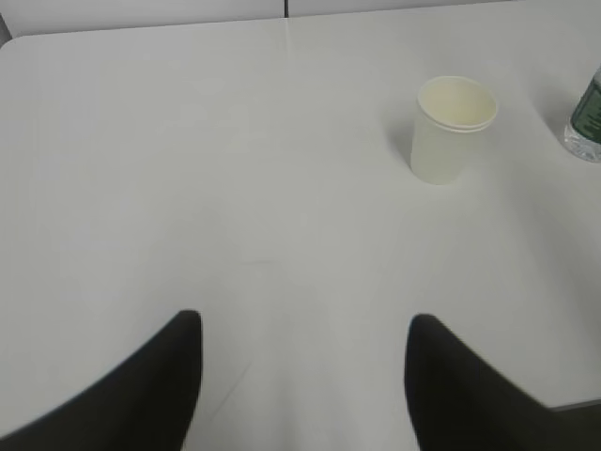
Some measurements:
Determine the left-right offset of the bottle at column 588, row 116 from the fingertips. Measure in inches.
About 10 in to the right.
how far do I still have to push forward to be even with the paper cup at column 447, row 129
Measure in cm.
29 cm or so.
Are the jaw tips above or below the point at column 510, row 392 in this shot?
In the shot, the jaw tips are above the point at column 510, row 392.
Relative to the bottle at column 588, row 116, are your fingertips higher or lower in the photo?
The fingertips are lower in the photo.
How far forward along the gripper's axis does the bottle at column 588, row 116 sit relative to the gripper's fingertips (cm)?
33 cm more.
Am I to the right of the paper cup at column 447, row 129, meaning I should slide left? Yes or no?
No.
